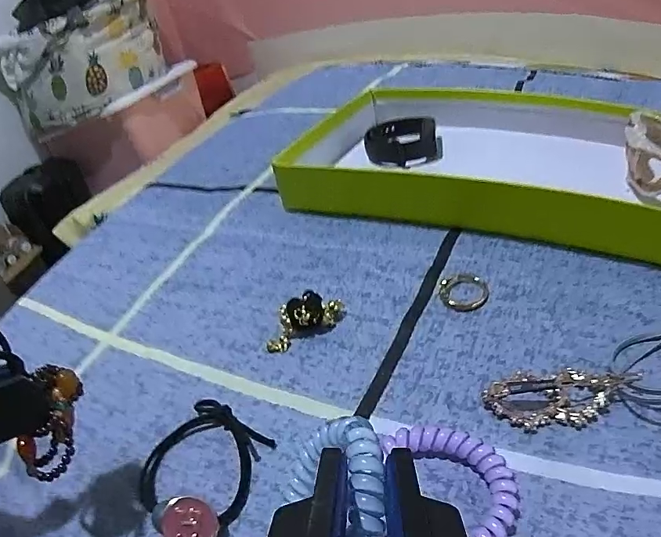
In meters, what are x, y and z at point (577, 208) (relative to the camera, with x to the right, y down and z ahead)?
(0.118, -0.033, 0.211)

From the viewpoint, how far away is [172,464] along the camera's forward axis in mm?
175

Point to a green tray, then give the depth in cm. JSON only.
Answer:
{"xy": [521, 210], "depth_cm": 22.9}

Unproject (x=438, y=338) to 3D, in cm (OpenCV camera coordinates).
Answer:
(4.5, 2.9, 19.8)

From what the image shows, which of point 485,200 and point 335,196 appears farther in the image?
point 335,196

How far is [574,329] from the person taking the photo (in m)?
0.185

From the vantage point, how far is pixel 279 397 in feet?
0.629

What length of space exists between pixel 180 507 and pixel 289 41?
1782 millimetres

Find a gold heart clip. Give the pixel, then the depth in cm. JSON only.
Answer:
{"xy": [545, 401], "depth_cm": 16.2}

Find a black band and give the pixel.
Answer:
(404, 143)

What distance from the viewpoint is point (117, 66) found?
4.113ft

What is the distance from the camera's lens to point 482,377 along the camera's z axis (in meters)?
0.177

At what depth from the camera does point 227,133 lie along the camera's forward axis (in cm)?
48.4

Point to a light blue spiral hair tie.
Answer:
(357, 468)

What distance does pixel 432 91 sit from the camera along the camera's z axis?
1.214 feet

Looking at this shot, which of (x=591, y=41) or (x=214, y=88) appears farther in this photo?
(x=214, y=88)

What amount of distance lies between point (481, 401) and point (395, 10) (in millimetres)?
1536

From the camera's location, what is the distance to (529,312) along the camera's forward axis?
0.198 m

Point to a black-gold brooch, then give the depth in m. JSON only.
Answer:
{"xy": [306, 315], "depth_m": 0.215}

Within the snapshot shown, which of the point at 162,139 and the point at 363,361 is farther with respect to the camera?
the point at 162,139

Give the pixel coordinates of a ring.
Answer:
[463, 292]

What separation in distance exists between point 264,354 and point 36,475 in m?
0.113

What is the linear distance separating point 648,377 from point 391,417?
105 millimetres
